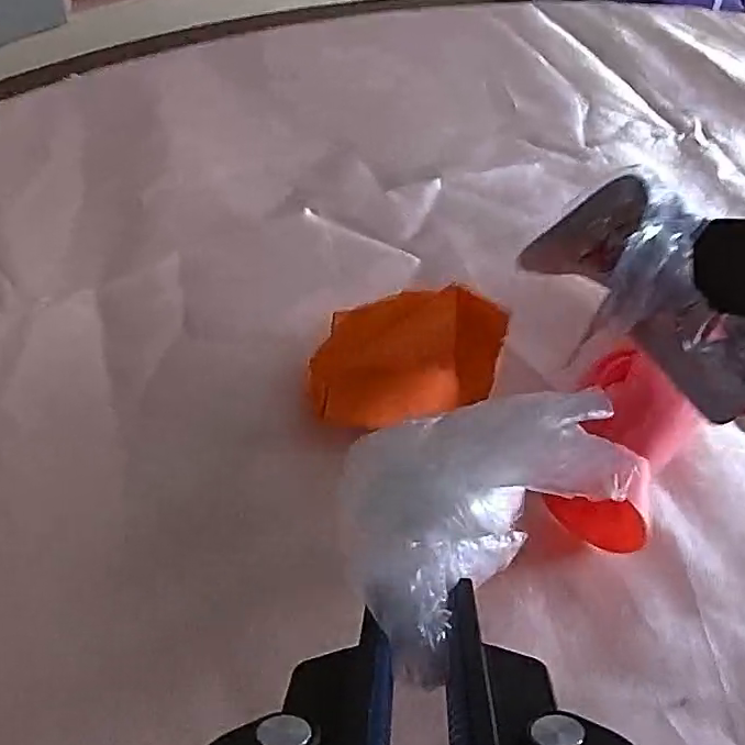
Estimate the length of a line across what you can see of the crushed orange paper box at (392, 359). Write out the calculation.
Actual size ~ 4.9 cm
Opposite edges: (304, 382), (508, 329)
Apparent size = sqrt((508 - 304)**2 + (382 - 329)**2) = 211 px
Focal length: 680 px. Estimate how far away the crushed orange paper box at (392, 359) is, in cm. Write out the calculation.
Depth = focal length * actual size / apparent size = 680 * 4.9 / 211 = 15.8 cm
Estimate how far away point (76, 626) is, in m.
0.134
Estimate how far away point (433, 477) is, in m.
0.120
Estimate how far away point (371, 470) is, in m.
0.123
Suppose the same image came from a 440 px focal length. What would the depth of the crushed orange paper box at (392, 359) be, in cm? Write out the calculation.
Depth = focal length * actual size / apparent size = 440 * 4.9 / 211 = 10.2 cm
